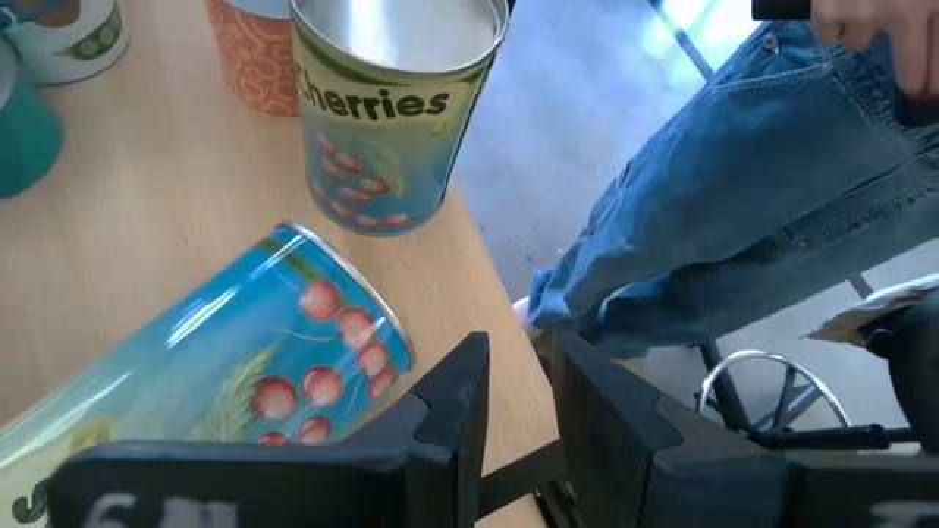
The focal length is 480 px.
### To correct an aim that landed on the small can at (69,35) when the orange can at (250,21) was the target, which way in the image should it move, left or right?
right

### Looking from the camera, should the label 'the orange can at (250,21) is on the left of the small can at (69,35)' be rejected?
yes

